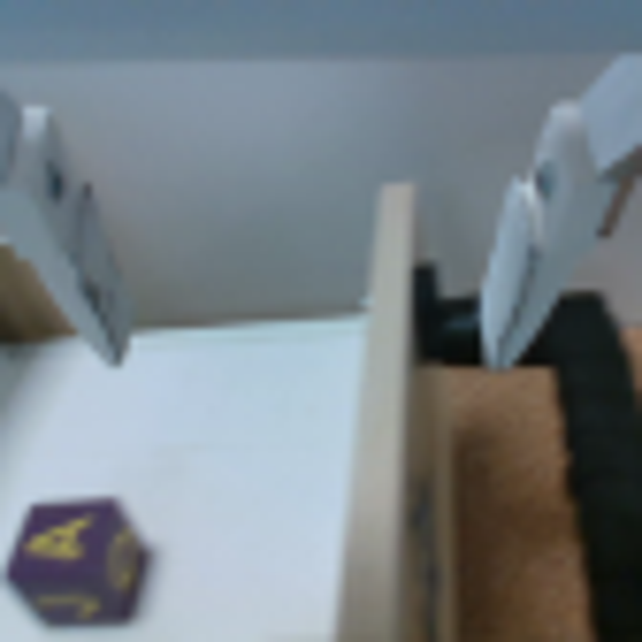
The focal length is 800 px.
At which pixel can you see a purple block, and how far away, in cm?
(80, 561), 28.6 cm
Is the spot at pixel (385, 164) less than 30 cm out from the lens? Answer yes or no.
No
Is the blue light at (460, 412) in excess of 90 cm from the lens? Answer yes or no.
I can't find the blue light in this picture.
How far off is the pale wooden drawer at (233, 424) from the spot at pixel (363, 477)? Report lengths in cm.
It's about 13.9 cm.
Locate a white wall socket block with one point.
I don't see the white wall socket block anywhere in the frame.
